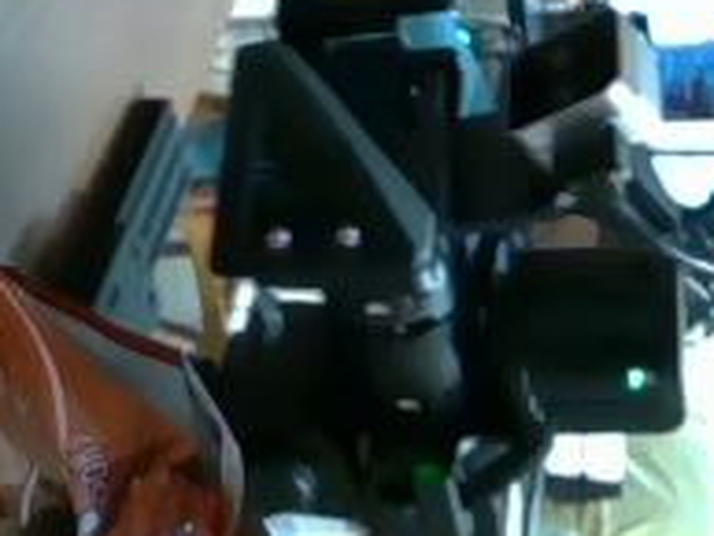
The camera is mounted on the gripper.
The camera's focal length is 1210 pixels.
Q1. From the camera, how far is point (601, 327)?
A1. 0.447 m.

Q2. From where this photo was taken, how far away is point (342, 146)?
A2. 0.341 m.

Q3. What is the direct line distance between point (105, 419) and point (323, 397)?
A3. 0.403 m.

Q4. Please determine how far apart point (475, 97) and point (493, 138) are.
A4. 0.031 m.

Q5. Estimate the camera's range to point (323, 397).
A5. 0.500 m.

